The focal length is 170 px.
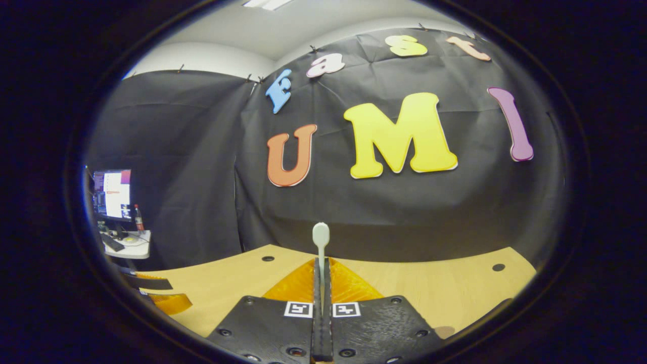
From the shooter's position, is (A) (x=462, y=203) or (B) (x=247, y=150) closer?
(A) (x=462, y=203)

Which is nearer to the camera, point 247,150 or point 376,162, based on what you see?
point 376,162

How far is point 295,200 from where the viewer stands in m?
0.714

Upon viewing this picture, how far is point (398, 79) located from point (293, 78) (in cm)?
65.6

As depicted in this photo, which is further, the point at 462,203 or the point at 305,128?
the point at 305,128

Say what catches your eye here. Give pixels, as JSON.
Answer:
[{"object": "desktop", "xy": [498, 267]}, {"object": "monitor", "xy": [111, 194]}, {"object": "toothbrush", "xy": [320, 236]}]

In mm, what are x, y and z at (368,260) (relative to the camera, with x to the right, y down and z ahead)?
(160, 307, 533)

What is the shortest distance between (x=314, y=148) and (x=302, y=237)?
1.466 feet

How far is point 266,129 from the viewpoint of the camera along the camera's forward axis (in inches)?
34.48

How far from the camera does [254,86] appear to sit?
1.021 m

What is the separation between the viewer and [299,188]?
70.3 cm

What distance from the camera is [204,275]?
0.401 metres

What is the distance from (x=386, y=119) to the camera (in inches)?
19.33

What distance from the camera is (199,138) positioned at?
880 mm

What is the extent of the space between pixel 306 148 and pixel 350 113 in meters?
0.257

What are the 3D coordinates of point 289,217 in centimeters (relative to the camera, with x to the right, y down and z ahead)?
(-16.7, 15.6, 73.0)

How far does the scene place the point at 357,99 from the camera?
559 millimetres

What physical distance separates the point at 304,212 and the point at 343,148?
33.9 centimetres
